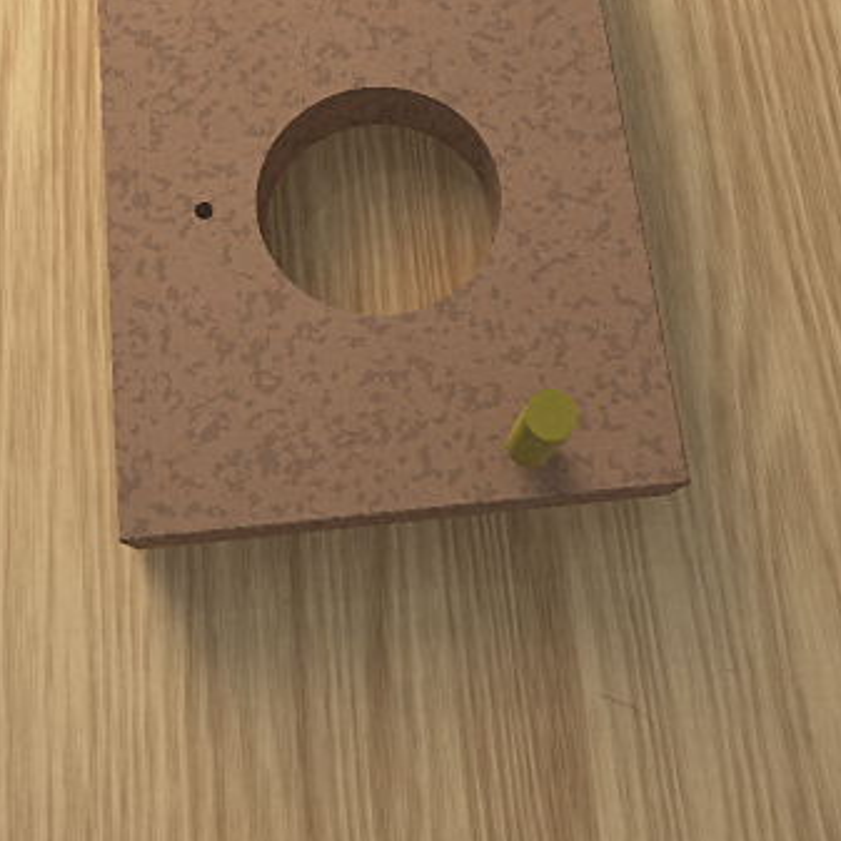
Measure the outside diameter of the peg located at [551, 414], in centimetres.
roughly 1.0 centimetres
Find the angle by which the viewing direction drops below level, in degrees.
roughly 79°
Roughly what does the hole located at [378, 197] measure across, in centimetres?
roughly 5.5 centimetres
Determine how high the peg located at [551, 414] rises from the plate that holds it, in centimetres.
roughly 3.2 centimetres
